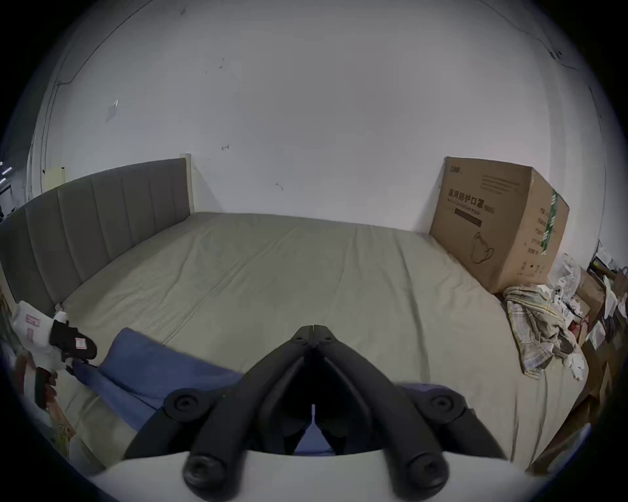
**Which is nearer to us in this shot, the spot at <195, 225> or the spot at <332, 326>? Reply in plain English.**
The spot at <332, 326> is nearer the lens.

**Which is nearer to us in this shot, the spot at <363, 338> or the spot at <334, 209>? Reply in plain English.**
The spot at <363, 338> is nearer the lens.

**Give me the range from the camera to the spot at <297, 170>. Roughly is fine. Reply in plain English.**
The spot at <297, 170> sits about 36 inches away.

